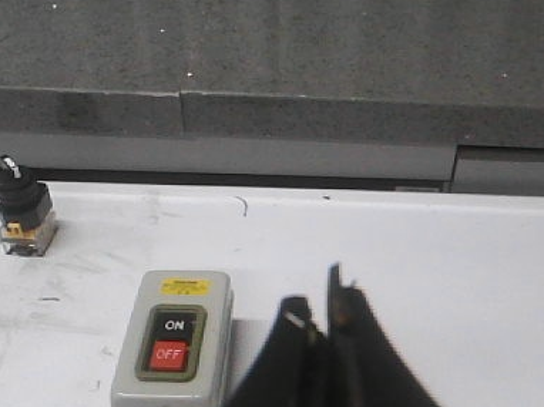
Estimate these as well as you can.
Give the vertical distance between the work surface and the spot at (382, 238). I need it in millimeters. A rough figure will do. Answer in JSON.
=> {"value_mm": 0}
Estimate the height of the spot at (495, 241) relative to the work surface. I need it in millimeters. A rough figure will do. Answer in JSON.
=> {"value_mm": 0}
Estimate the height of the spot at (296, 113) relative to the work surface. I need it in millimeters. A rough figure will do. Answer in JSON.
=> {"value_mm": 80}
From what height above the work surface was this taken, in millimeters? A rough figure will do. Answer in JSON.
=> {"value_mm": 372}
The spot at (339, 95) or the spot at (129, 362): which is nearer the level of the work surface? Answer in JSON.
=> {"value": "spot at (129, 362)"}
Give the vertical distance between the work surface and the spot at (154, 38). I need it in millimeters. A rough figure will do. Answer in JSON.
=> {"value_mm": 94}
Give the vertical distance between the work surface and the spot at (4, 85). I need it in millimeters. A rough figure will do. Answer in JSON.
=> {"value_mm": 94}
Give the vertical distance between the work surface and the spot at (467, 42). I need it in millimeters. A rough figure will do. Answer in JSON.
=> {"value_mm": 94}
